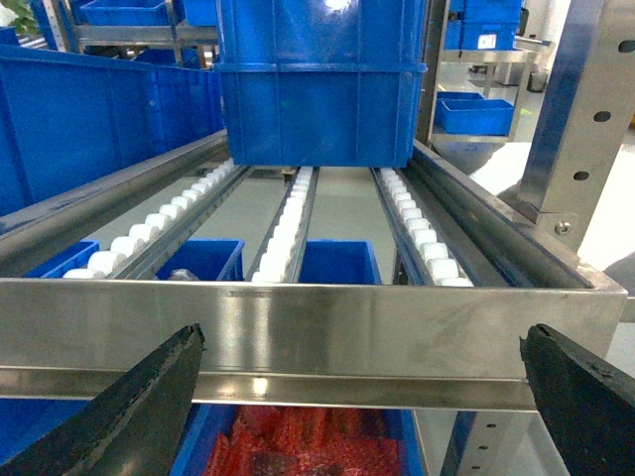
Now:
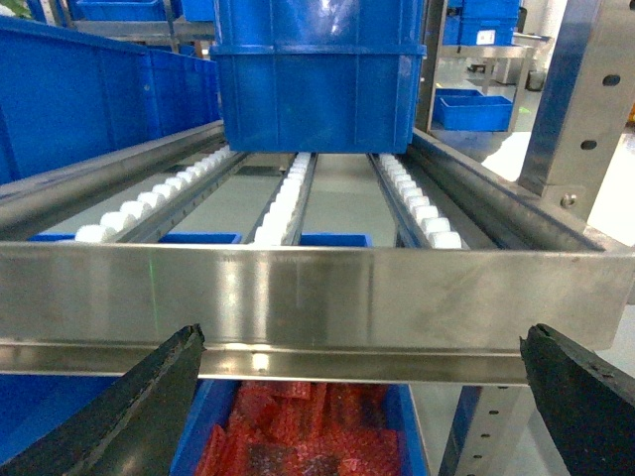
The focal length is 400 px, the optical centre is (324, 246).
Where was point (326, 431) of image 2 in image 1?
[328, 441]
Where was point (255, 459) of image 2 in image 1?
[258, 468]
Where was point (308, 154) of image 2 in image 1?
[310, 168]
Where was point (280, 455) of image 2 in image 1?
[283, 464]
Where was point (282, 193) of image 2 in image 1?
[285, 215]
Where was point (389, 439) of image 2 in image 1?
[389, 449]
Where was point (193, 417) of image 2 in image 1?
[198, 428]
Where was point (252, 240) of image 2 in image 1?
[257, 267]
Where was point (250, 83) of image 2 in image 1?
[253, 100]
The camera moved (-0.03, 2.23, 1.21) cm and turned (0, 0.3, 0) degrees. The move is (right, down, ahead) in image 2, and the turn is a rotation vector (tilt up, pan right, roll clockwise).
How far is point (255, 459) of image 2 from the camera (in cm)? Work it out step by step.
Same point in image 1: (258, 468)
Lens distortion: small
With the camera's turn undone = (258, 468) rotated by (0, -0.3, 0) degrees = (256, 468)
Parallax in y = 468 − 459 = 9 px, too small to triangulate
Estimated depth ≈ 61.4 cm
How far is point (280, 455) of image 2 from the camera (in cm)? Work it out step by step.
Same point in image 1: (283, 464)
Lens distortion: small
With the camera's turn undone = (283, 464) rotated by (0, -0.3, 0) degrees = (281, 464)
Parallax in y = 464 − 455 = 9 px, too small to triangulate
Estimated depth ≈ 62.9 cm
